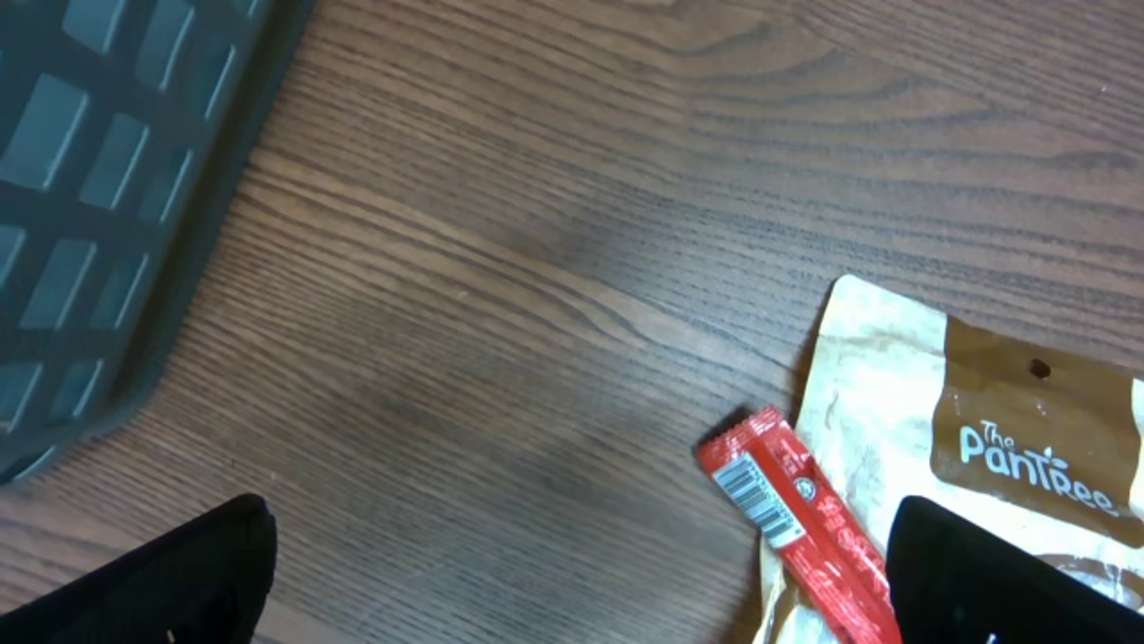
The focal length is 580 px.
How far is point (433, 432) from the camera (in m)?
0.223
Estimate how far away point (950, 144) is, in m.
0.224
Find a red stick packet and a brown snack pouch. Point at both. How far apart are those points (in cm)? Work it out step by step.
Red stick packet: pixel (757, 458), depth: about 20.6 cm
Brown snack pouch: pixel (955, 414), depth: about 20.0 cm
Gap in the image plane: about 7.0 cm
Depth gap = 20.6 - 20.0 = 0.6 cm
Straight-line distance = sqrt(gap in the image plane^2 + depth gap^2) = sqrt(7.0^2 + 0.6^2) = 7.0 cm
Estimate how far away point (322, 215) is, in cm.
22.9
